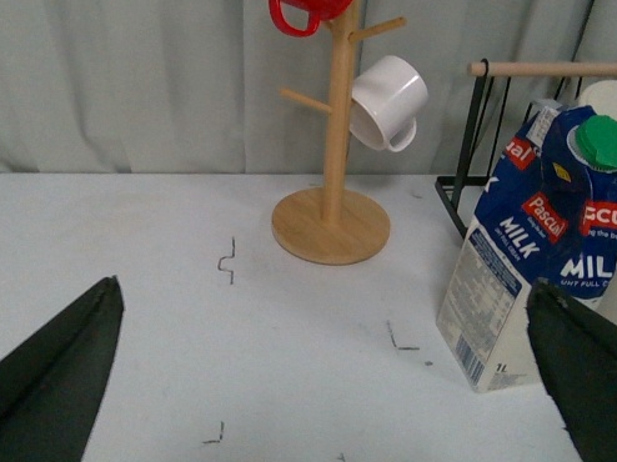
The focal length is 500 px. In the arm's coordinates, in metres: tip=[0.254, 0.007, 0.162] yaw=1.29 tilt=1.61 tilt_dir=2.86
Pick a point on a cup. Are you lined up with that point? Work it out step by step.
Cup: pixel (390, 91)
Spot straight below the gripper: below the image
Error right in the image ≈ 0.107 m
Error up in the image ≈ 0.368 m
Image right, in the arm's axes = (cos(yaw), sin(yaw)) = (cos(1.29), sin(1.29)) = (0.277, 0.961)
Image up, in the arm's axes = (-sin(yaw), cos(yaw)) = (-0.961, 0.277)
Move = error right × image right + error up × image up = 0.107 × (0.277, 0.961) + 0.368 × (-0.961, 0.277) = (-0.324, 0.205) m
Goal = tip + move = (0.254, 0.007) + (-0.324, 0.205) = (-0.070, 0.212) m
Distance to move = √((-0.324)² + 0.205²) = 0.383 m
Lined up (within 0.02 m)? 0.383 ≥ 0.02, so no
